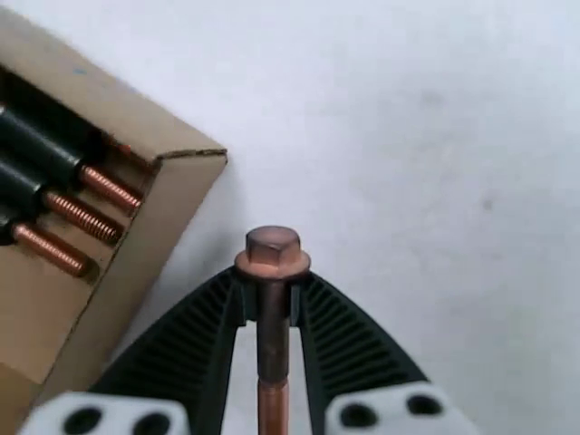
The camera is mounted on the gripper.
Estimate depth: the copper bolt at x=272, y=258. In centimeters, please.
around 12.1 centimeters
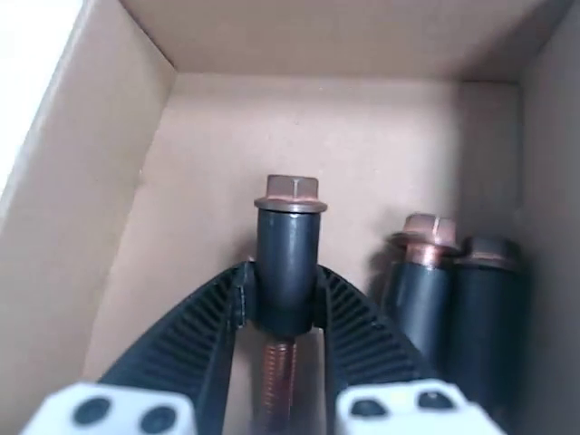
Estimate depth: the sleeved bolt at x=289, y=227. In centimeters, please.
around 12.3 centimeters
